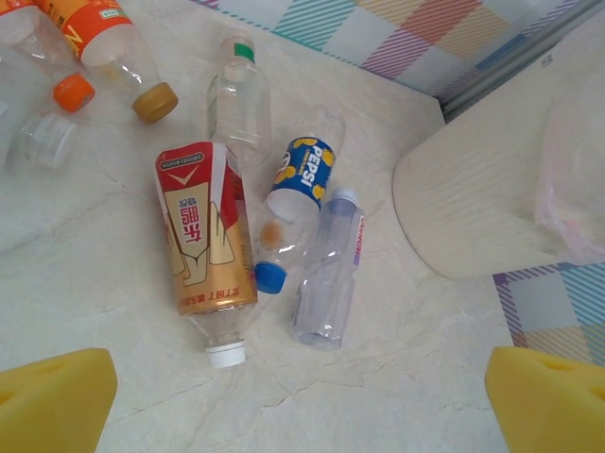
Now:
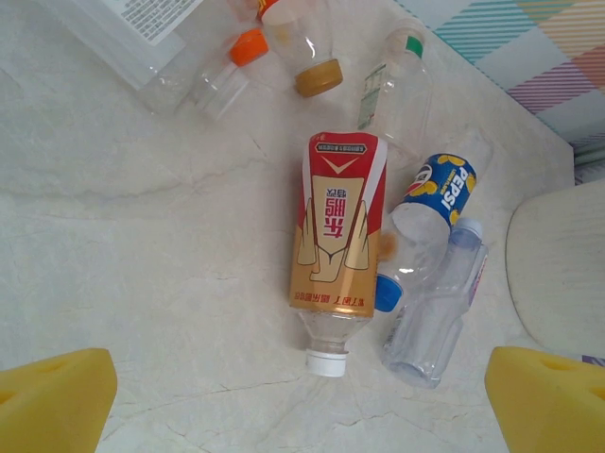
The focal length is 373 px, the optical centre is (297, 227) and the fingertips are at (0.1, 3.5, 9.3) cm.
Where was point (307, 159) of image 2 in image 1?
[157, 180]
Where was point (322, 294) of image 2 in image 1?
[197, 295]
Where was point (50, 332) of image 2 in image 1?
out of view
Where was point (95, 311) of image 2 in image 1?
out of view
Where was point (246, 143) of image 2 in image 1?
[100, 181]
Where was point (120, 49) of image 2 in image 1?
out of view
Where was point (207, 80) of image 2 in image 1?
[31, 134]
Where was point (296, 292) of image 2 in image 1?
[178, 300]
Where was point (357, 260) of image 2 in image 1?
[221, 255]
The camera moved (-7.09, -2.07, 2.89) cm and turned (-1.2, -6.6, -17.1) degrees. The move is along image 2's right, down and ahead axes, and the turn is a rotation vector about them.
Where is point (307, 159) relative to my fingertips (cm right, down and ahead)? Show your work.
In image 1: (157, 180)
Lens distortion: small
With the camera's turn undone = (157, 180) rotated by (1.2, 6.6, 17.1) degrees = (223, 142)
Shift in x = 223 − 307 = -84 px
Pixels from centre = 223 − 297 = -74 px
Depth = (focal length × move right − pixels from centre × move ahead) ÷ shift = (373 × (-7.09) − (-74) × 2.89) ÷ (-84) = (-2644.57 − (-213.86)) ÷ (-84) = -2430.71 ÷ (-84) = 28.9 cm
Right of the camera = (x − centre x) × depth ÷ focal length = (307 − 297) × 28.9 ÷ 373 = 0.8 cm
Down from the camera = (y − centre y) × depth ÷ focal length = (159 − 227) × 28.9 ÷ 373 = -5.3 cm
Offset = (right, down, depth) − fingertips = (0.8, -5.3, 28.9) − (0.1, 3.5, 9.3) = (0.7, -8.8, 19.6) cm
Is that point where the fingertips would close? no
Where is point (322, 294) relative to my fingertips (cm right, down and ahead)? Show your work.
In image 1: (197, 295)
Lens distortion: small
With the camera's turn undone = (197, 295) rotated by (1.2, 6.6, 17.1) degrees = (228, 260)
Shift in x = 228 − 322 = -94 px
Pixels from centre = 228 − 297 = -69 px
Depth = (focal length × move right − pixels from centre × move ahead) ÷ shift = (373 × (-7.09) − (-69) × 2.89) ÷ (-94) = (-2644.57 − (-199.41)) ÷ (-94) = -2445.16 ÷ (-94) = 26.0 cm
Right of the camera = (x − centre x) × depth ÷ focal length = (322 − 297) × 26.0 ÷ 373 = 1.7 cm
Down from the camera = (y − centre y) × depth ÷ focal length = (294 − 227) × 26.0 ÷ 373 = 4.7 cm
Offset = (right, down, depth) − fingertips = (1.7, 4.7, 26.0) − (0.1, 3.5, 9.3) = (1.6, 1.2, 16.7) cm
Is that point where the fingertips would close? no
